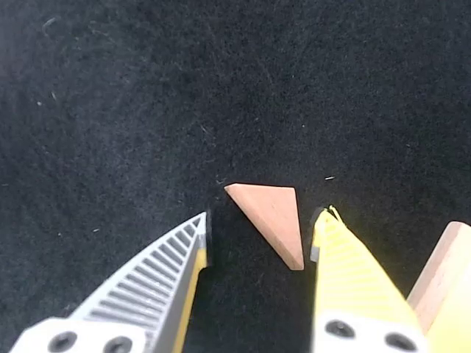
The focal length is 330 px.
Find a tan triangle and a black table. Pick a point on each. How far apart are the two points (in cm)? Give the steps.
Tan triangle: pixel (274, 212), depth ≈ 16.0 cm
Black table: pixel (110, 88), depth ≈ 16.6 cm
Difference in the image plane ≈ 10.2 cm
Depth difference = 16.6 − 16.0 = 0.6 cm
Total distance = √(difference in the image plane² + depth difference²) = √(10.2² + 0.6²) = 10.2 cm
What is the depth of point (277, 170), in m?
0.164
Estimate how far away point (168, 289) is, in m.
0.093
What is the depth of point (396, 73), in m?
0.168
